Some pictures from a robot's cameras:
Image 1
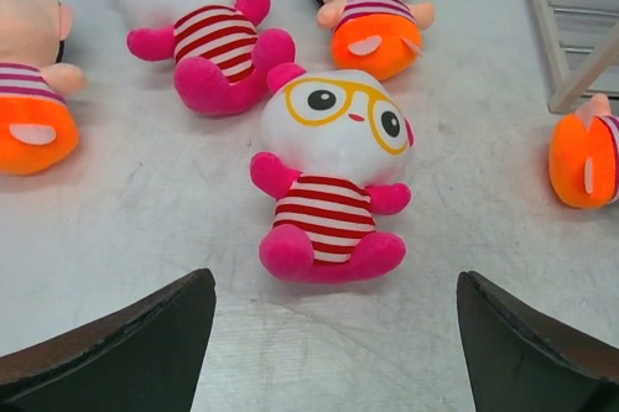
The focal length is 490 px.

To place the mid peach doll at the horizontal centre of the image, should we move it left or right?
right
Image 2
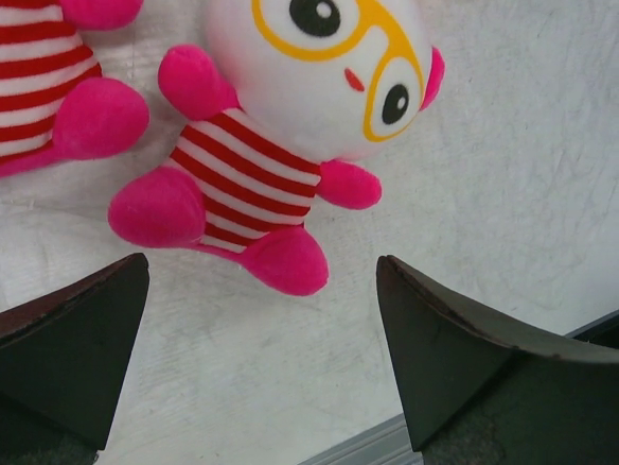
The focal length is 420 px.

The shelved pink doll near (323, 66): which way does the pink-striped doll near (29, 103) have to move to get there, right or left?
right
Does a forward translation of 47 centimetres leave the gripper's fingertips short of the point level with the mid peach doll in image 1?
Nope.
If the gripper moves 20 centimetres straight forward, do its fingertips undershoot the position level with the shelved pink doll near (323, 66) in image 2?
Nope.
